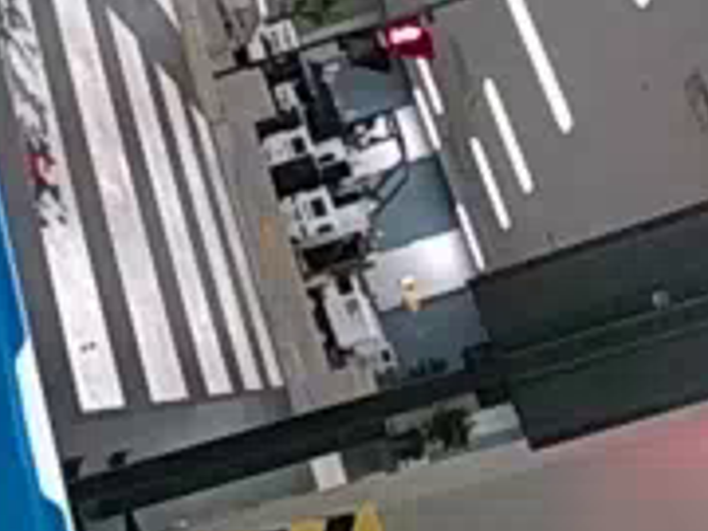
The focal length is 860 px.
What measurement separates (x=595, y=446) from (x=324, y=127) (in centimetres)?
593.7

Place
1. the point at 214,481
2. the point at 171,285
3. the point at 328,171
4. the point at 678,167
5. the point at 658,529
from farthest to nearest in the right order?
the point at 328,171
the point at 678,167
the point at 171,285
the point at 658,529
the point at 214,481

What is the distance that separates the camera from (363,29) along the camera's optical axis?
23.718 ft

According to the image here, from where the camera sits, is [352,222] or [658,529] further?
[352,222]

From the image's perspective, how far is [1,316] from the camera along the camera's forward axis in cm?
44.0

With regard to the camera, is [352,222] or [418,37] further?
[352,222]

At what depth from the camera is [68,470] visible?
2.41 metres

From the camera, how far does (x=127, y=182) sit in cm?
387.5

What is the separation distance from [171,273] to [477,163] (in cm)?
439.6

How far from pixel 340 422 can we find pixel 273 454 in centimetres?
14.9

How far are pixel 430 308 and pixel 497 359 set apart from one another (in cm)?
680.4

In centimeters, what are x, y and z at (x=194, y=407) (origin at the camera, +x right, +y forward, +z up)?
(-74.8, 397.1, -65.4)

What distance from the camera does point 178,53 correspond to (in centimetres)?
636.8

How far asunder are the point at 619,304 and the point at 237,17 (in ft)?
20.64

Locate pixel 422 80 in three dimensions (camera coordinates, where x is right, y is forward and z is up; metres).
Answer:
(0.596, 7.898, 1.693)

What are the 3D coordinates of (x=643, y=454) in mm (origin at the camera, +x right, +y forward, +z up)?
(694, 2334, -459)

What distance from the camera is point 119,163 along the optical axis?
3810mm

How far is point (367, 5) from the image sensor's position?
7279 mm

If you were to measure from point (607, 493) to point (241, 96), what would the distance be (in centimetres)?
592.1

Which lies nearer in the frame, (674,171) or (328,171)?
(674,171)

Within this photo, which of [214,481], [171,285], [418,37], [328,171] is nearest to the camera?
[214,481]

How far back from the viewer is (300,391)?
7.05 meters

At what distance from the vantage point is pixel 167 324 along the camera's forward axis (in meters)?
3.88
